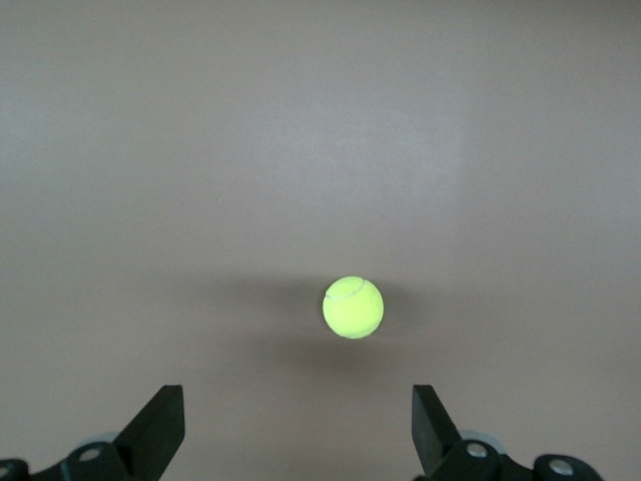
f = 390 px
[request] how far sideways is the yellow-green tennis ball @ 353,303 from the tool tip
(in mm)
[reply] Right by 40 mm.
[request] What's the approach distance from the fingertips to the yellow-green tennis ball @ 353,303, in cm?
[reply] 23.8 cm.
